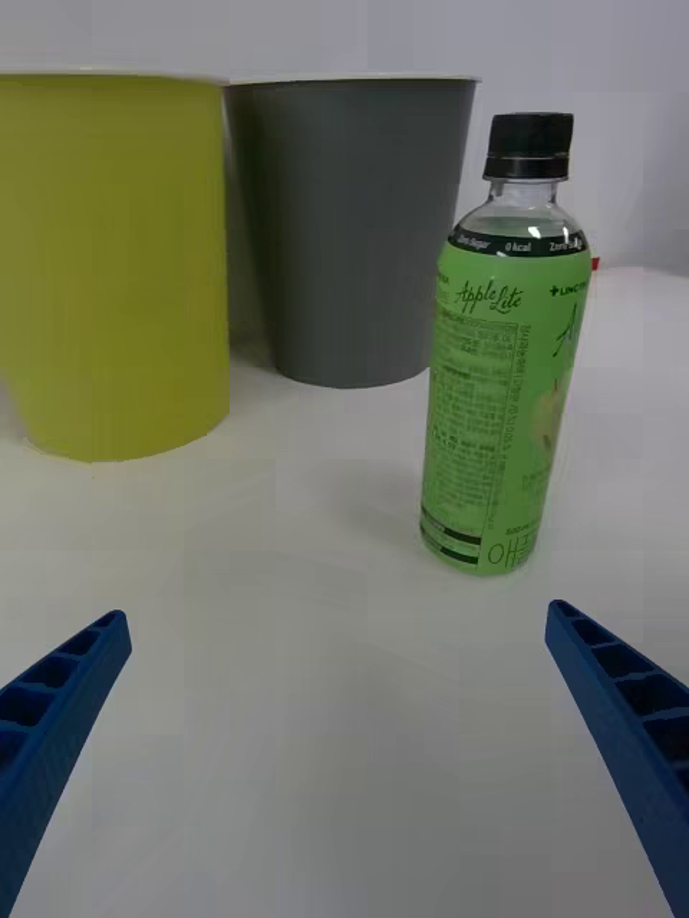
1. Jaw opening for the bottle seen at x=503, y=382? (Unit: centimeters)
Approximately 6.1 cm.
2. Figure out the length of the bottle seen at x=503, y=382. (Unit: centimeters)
Probably 20.1 cm.
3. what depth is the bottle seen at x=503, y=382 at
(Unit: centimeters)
23.4 cm.
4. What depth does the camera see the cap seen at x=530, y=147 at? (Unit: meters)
Maybe 0.203 m.
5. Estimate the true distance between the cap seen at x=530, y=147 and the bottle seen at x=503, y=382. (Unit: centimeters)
Close to 8.7 cm.
